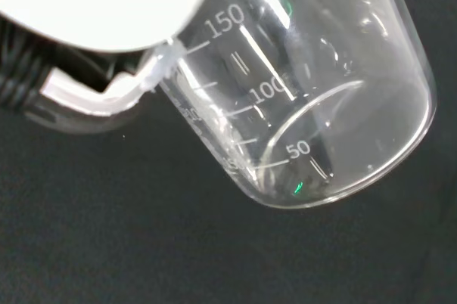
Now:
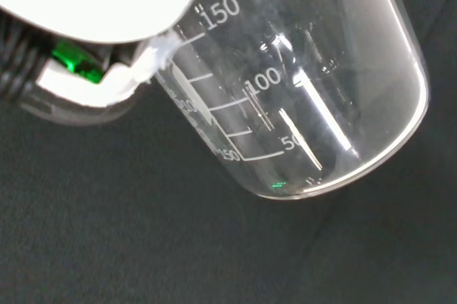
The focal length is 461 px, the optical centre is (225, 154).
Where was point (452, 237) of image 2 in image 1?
out of view
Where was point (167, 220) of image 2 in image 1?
out of view
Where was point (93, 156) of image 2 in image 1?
[113, 230]
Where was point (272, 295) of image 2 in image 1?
out of view
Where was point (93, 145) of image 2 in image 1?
[113, 217]
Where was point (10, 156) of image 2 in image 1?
[22, 234]
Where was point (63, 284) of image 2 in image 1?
out of view
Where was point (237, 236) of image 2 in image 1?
out of view
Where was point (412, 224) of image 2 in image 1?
out of view
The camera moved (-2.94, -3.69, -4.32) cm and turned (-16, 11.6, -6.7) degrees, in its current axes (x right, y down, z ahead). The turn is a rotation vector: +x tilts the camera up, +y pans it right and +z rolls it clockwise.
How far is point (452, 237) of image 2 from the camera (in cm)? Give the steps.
Match in image 1: out of view, so can't triangulate
Estimated depth ≈ 45.7 cm
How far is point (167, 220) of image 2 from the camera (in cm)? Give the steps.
Match in image 1: out of view, so can't triangulate
Estimated depth ≈ 30.0 cm
